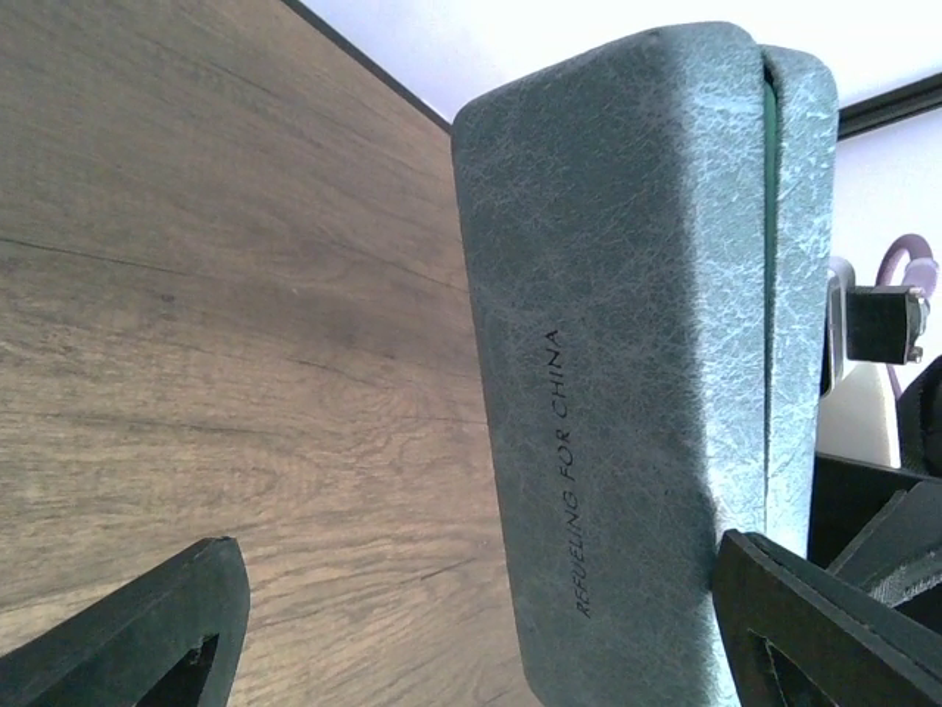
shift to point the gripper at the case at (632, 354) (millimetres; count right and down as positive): [24, -33]
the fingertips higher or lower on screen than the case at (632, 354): lower
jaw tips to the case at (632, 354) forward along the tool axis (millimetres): 13
